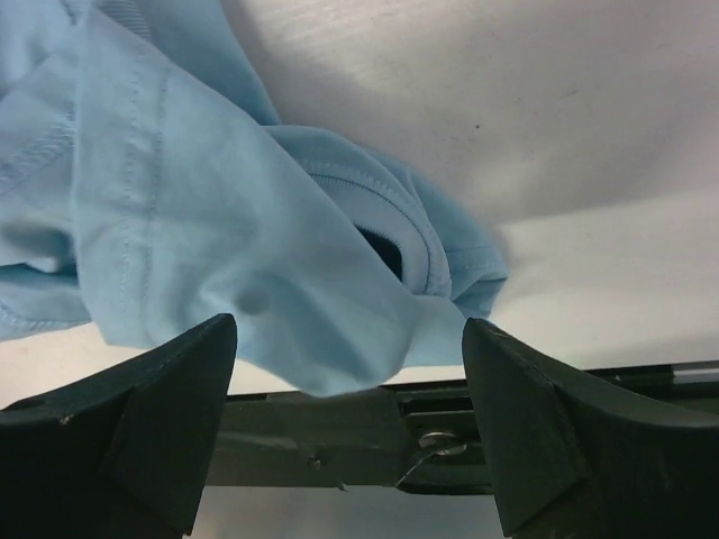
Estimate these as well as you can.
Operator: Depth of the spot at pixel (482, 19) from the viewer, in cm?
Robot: Roughly 12.4 centimetres from the viewpoint.
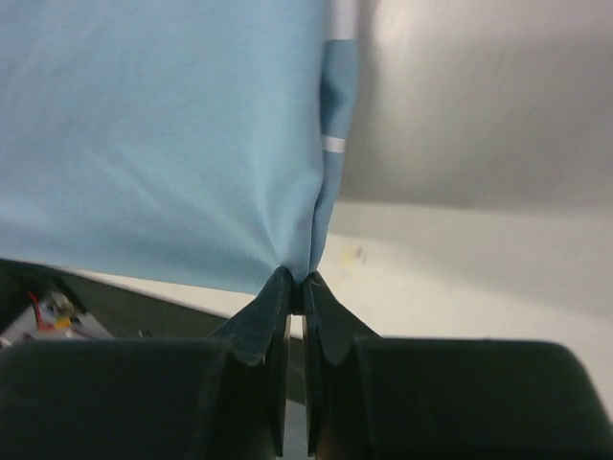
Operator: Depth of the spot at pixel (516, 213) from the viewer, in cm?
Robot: Roughly 13.9 centimetres from the viewpoint.
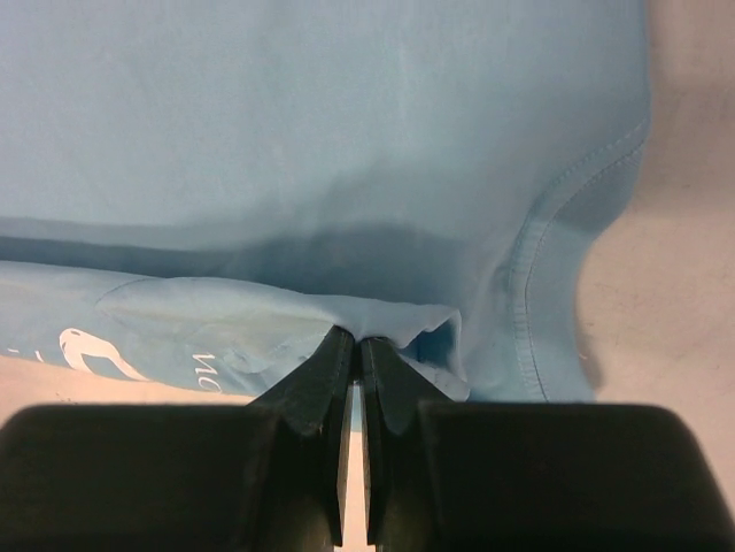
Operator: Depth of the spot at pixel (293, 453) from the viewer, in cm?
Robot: Roughly 4.3 centimetres from the viewpoint.
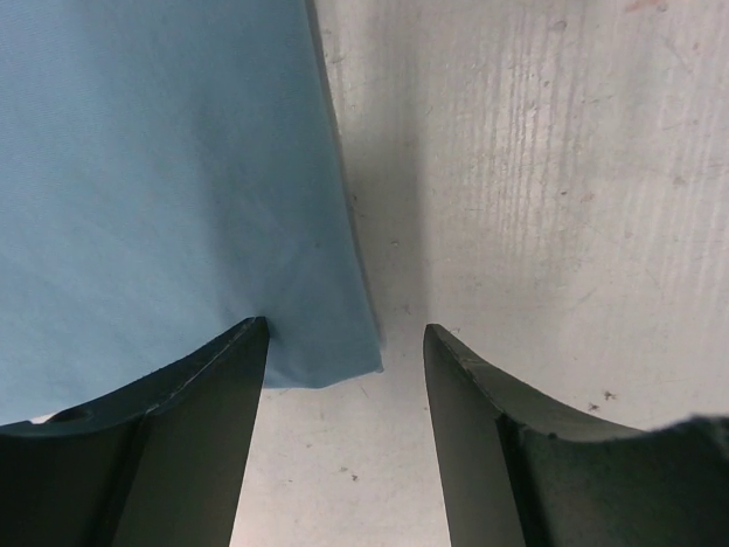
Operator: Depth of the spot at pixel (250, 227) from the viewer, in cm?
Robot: Roughly 15.1 centimetres from the viewpoint.
